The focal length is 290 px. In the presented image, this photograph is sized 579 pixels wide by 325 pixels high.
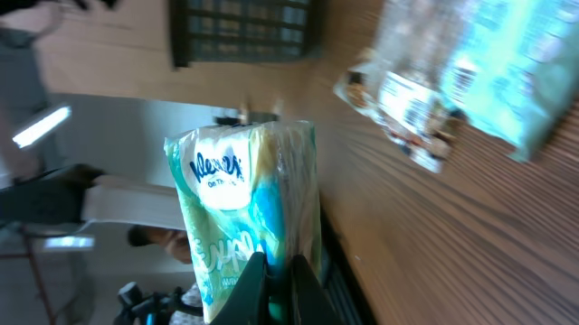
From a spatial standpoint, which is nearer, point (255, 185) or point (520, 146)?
point (255, 185)

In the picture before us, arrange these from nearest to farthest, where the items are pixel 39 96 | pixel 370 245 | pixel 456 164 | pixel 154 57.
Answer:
pixel 456 164 < pixel 370 245 < pixel 154 57 < pixel 39 96

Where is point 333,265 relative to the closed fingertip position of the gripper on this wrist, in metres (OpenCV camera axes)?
(0.066, 0.115, 0.322)

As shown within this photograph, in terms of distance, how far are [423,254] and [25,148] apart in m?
0.508

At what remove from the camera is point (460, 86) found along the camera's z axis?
0.648ft

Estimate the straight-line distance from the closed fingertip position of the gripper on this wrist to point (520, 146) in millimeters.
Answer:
153

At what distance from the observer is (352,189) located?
40.7 centimetres

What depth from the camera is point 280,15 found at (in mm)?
529

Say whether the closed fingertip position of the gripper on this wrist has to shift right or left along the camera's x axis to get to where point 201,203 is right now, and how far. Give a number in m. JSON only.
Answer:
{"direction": "left", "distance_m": 0.031}

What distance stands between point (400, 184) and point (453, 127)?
86 mm

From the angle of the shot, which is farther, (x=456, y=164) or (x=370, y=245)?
(x=370, y=245)

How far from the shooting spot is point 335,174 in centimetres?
47.4

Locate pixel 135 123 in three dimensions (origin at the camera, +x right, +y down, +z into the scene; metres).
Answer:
(-1.793, -0.451, 3.449)

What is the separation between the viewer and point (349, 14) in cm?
45.3

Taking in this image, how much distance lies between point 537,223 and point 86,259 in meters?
5.248

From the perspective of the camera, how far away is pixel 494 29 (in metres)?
0.171

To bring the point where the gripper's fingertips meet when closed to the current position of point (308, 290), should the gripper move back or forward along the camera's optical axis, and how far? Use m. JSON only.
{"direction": "back", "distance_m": 0.026}

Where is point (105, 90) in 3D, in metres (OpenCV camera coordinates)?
(-0.559, -0.218, 0.895)

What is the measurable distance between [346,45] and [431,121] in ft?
0.880

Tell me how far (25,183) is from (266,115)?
27.79 inches

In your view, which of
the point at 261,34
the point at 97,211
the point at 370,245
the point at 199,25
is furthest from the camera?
the point at 261,34

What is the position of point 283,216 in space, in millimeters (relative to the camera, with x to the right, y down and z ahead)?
(-1, 17, 91)

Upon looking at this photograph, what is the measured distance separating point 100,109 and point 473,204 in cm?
390.6

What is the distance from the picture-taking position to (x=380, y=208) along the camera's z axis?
332 millimetres

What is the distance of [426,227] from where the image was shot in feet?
0.841

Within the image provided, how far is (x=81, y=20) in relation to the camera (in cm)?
81.1

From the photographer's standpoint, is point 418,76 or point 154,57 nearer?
point 418,76
